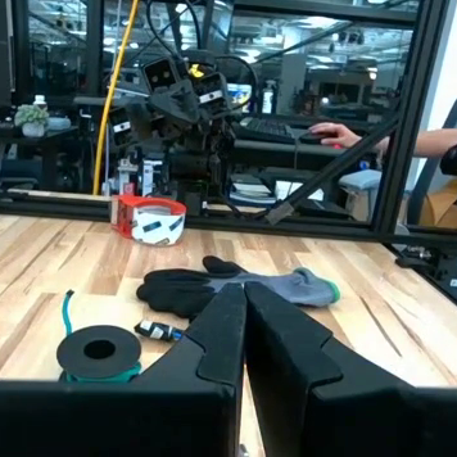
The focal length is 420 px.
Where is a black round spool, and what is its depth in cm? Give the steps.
Position in the image: (98, 352)
Opposite edges: (57, 353), (140, 353)
Size in the image = 140 − 57 = 83 px
Real size ≈ 6.7 cm
Depth = focal length × real size ÷ size in the image = 420 × 6.7 ÷ 83 = 33.9 cm
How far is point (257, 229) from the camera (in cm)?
76.8
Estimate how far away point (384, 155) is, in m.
0.75
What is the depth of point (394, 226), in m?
0.77
